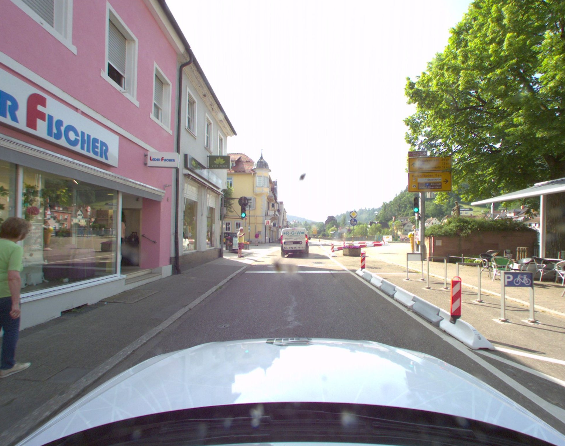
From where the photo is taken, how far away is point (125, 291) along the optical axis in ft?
22.1

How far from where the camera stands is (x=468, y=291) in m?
7.10

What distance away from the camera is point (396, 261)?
46.5 ft

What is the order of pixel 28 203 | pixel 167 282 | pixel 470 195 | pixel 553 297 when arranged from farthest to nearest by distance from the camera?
pixel 470 195
pixel 167 282
pixel 553 297
pixel 28 203

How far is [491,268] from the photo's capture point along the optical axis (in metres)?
9.52

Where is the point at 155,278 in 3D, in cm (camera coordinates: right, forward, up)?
(-377, 832, -163)

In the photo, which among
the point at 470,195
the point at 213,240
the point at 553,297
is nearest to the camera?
the point at 553,297

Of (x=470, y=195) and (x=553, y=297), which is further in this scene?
(x=470, y=195)

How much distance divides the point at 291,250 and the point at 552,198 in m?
12.5

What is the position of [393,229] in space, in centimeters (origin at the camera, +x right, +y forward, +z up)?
(1539, 3912, -86)

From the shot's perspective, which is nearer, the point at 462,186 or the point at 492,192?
the point at 492,192

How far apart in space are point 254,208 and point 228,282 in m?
33.5

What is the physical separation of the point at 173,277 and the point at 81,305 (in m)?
3.58

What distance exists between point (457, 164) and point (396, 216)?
22.8 metres

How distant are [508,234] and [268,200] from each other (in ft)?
117

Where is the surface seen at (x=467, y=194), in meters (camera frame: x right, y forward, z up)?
(11.15, 16.93, 1.69)

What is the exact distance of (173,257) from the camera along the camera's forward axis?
9614 mm

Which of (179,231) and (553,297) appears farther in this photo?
(179,231)

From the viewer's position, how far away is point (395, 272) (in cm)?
1055

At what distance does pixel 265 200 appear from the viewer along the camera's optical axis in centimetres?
4276

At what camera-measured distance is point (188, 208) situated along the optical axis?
12.7 meters

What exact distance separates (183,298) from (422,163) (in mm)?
14325

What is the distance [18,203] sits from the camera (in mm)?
5204
